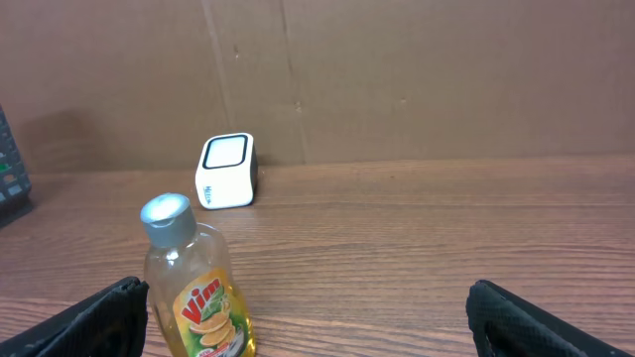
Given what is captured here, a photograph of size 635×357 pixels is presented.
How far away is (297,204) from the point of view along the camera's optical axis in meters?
0.51

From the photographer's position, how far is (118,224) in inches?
20.67

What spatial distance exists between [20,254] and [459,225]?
2.085 ft

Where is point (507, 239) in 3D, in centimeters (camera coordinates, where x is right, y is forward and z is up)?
(22.8, 37.7, -7.4)

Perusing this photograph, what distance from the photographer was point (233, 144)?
1.835 ft

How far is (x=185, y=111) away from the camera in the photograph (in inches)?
26.18

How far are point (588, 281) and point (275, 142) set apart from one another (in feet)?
1.70

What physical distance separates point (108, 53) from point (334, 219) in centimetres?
57.4

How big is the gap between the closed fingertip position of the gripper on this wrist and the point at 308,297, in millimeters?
257

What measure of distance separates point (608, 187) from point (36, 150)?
1.17m

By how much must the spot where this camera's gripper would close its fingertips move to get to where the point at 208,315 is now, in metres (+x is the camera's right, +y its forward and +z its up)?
(-0.075, 0.134, -0.064)

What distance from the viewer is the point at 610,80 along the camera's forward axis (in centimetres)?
49.1

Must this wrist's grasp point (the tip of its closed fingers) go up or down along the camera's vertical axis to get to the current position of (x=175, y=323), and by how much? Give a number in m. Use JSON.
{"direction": "down", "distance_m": 0.068}

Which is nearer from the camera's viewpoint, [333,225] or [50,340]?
[50,340]

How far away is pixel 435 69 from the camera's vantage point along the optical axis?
0.53 m

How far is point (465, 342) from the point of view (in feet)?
0.88

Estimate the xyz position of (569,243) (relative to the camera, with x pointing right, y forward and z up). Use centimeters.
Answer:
(28.6, 35.8, -7.4)

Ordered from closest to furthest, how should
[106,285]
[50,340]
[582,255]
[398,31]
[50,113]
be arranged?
[50,340]
[582,255]
[106,285]
[398,31]
[50,113]

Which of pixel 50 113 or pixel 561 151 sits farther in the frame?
pixel 50 113

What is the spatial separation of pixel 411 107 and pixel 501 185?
19.5 cm

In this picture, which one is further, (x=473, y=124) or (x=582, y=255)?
(x=473, y=124)

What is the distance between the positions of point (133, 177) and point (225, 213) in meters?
0.33

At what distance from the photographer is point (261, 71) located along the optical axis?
0.59 m

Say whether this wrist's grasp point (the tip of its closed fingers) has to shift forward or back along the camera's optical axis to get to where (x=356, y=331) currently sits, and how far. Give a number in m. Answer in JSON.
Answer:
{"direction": "forward", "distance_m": 0.198}

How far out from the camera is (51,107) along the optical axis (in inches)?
28.99

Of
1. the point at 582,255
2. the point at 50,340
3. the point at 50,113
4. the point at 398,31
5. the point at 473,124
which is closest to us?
the point at 50,340

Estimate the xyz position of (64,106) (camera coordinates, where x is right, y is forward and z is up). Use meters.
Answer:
(-0.570, 0.727, 0.161)
